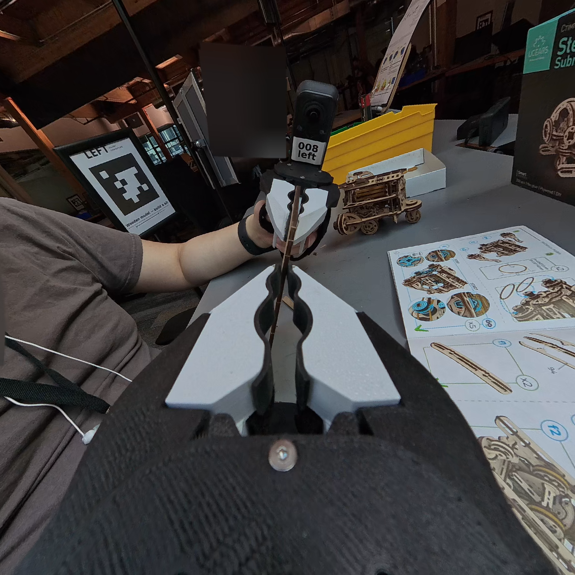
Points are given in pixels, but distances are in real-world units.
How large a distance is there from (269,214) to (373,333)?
177 mm

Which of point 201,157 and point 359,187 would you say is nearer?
point 359,187

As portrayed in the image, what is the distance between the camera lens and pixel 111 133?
74.8 centimetres

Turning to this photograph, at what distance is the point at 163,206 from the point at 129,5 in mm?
5103

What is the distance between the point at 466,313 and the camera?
20.5 cm

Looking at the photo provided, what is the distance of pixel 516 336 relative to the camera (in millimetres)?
178

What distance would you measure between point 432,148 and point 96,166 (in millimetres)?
951

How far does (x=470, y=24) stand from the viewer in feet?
11.744

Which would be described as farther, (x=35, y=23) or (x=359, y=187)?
(x=35, y=23)

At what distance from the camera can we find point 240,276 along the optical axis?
1.421 feet

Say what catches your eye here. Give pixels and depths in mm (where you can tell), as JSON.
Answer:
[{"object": "dark product box", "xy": [547, 109], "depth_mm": 267}, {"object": "white box", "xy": [426, 174]}, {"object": "sheet", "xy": [287, 242], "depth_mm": 152}, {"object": "part-built wooden cart model", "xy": [376, 202], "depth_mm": 363}]

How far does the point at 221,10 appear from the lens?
12.480 ft

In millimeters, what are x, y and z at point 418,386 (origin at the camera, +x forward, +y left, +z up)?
(68, -37, -28)

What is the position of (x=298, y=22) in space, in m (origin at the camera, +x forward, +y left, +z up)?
(4.878, -0.215, 5.350)

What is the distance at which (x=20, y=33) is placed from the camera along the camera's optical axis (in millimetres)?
3491

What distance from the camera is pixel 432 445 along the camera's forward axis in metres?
0.055

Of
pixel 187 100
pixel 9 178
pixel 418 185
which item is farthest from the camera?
pixel 9 178

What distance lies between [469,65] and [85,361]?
11.003ft
